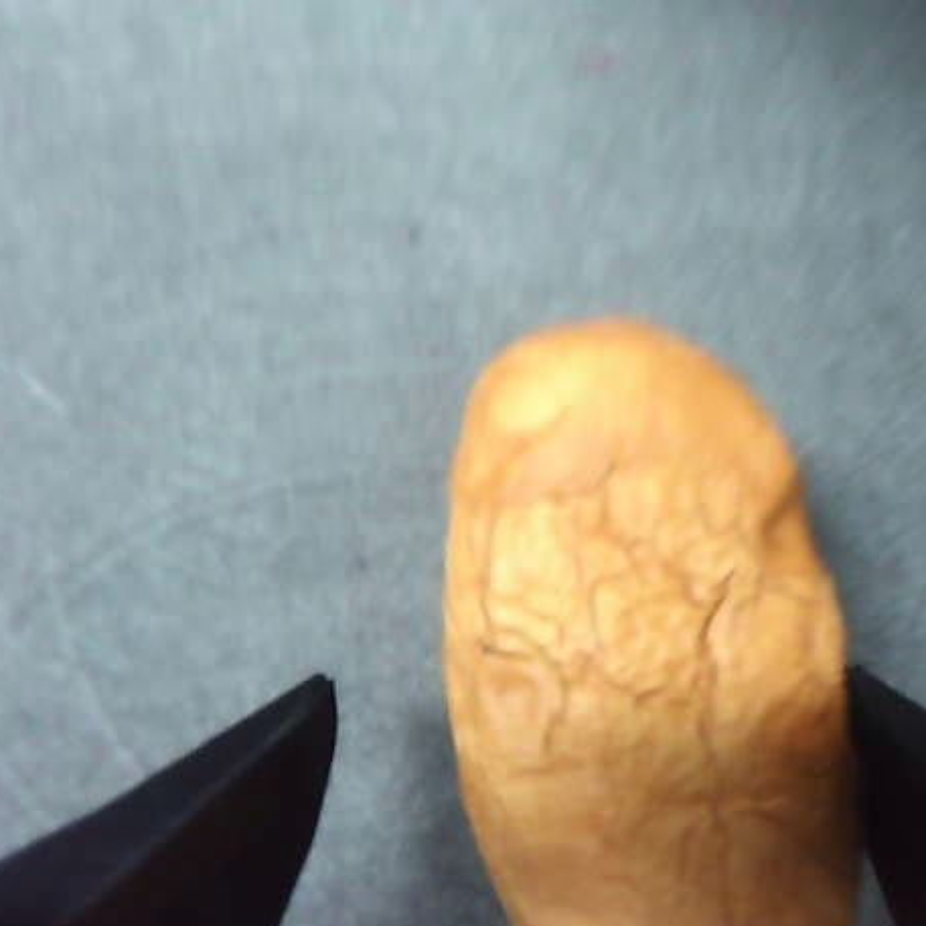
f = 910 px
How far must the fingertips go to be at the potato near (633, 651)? 2.4 centimeters
